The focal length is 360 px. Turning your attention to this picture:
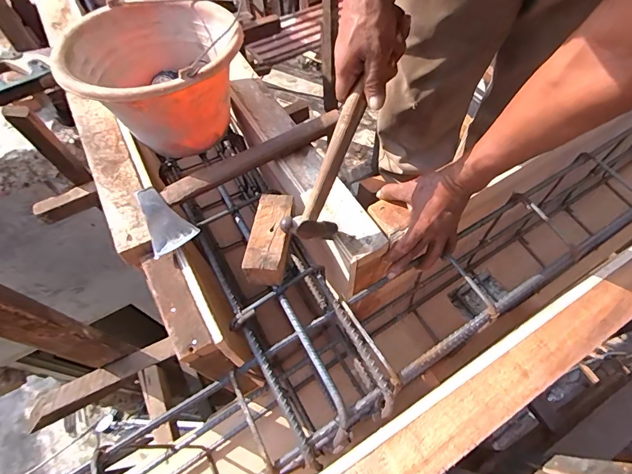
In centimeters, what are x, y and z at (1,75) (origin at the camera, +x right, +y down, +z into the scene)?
(-53.5, -27.7, 66.7)

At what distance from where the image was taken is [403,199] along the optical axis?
51.9 cm

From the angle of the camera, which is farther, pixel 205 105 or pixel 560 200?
pixel 560 200

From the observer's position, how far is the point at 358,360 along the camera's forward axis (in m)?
0.627

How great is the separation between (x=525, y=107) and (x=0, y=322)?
0.763 meters

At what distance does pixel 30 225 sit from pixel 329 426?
1.428 metres

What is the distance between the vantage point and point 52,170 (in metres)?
1.289

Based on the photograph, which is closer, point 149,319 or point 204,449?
point 204,449

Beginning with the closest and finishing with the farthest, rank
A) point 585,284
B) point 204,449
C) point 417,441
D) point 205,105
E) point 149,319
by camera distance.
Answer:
point 417,441 → point 585,284 → point 205,105 → point 204,449 → point 149,319

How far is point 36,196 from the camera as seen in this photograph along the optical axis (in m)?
1.351

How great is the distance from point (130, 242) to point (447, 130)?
0.517 meters

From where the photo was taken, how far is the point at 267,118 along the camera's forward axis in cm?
63.2

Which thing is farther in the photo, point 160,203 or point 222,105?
point 222,105

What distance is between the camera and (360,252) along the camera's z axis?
505mm

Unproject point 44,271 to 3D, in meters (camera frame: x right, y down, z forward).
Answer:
(-1.136, 0.145, 1.625)

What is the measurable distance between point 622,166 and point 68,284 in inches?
87.25

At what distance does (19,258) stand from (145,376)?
99.6 centimetres

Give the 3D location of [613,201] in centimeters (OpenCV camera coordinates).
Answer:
(81.2, -9.8, 93.6)

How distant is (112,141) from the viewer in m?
0.604

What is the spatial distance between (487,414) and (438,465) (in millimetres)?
82

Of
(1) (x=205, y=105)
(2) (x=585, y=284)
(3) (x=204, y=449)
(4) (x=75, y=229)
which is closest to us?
(2) (x=585, y=284)

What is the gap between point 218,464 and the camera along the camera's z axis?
28.51 inches

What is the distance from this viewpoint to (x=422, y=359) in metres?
0.492
